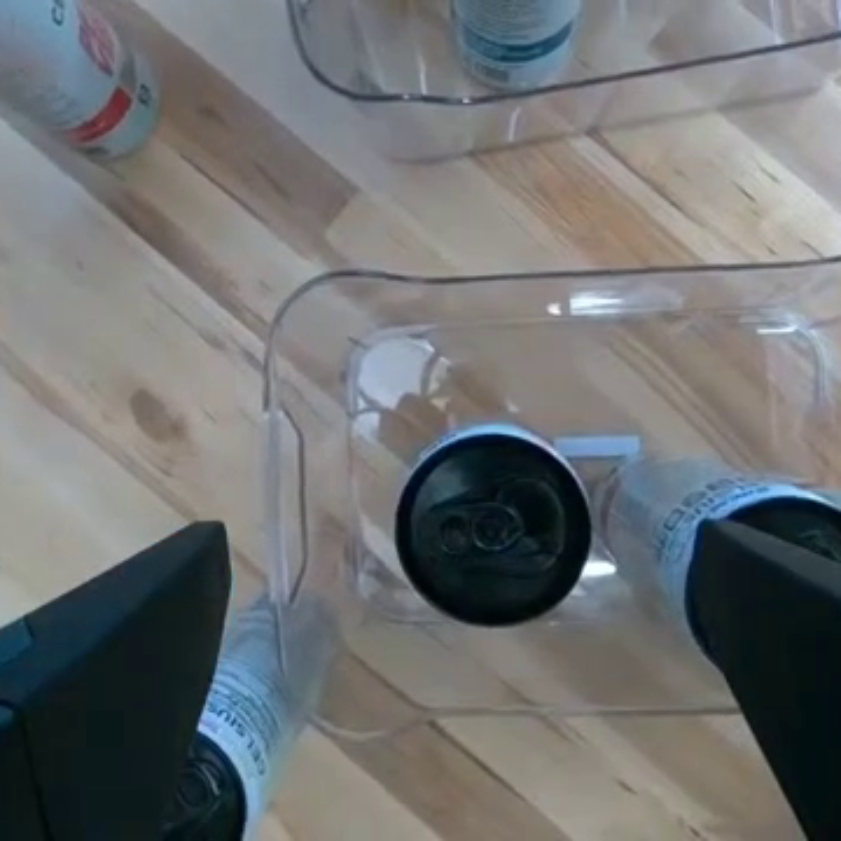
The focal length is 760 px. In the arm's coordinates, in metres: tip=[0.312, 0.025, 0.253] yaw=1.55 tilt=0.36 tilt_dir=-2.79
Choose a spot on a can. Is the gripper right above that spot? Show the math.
Can: at (36, 50)
Spot straight below the gripper: (489, 477)
Error right in the image ~ -0.164 m
Error up in the image ~ 0.149 m
Image right, in the arm's axes = (cos(yaw), sin(yaw)) = (cos(1.55), sin(1.55)) = (0.021, 1.000)
Image up, in the arm's axes = (-sin(yaw), cos(yaw)) = (-1.000, 0.021)
Move = error right * image right + error up * image up = -0.164 * (0.021, 1.000) + 0.149 * (-1.000, 0.021) = (-0.152, -0.161) m
Goal = tip + move = (0.312, 0.025) + (-0.152, -0.161) = (0.160, -0.136) m
Length of the move = sqrt((-0.152)**2 + (-0.161)**2) = 0.221 m
Lined up (within 0.02 m)? 0.221 >= 0.02, so no
